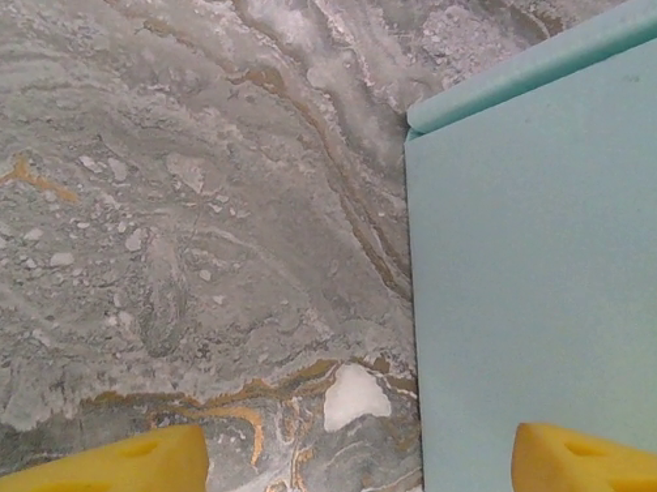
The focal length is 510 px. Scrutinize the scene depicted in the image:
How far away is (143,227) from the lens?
0.406 ft

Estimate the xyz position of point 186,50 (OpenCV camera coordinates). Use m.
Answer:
(-0.036, -0.049, 0.132)

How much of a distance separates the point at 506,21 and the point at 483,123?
7.7 cm

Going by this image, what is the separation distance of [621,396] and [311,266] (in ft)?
0.263

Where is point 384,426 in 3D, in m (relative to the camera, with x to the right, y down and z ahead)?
(0.016, 0.053, 0.147)

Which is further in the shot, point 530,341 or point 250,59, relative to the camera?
point 250,59

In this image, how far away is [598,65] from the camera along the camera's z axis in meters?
0.100

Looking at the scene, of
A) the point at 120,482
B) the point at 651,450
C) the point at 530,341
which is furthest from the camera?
the point at 530,341

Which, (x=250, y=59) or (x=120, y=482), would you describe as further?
(x=250, y=59)

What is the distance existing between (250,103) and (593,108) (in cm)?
8.3

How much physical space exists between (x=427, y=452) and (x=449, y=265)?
5.6cm

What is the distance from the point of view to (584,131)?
0.336 feet

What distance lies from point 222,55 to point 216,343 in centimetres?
7.4

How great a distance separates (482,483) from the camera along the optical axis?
127mm

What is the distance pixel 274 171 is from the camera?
0.457 ft

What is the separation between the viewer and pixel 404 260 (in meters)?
0.155

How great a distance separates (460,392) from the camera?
0.441 ft

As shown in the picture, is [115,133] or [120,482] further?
[115,133]

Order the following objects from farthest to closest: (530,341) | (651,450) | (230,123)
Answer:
(230,123) → (530,341) → (651,450)

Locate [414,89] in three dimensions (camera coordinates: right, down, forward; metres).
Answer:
(0.027, -0.049, 0.161)

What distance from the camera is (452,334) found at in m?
0.137

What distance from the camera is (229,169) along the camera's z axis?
0.439 feet
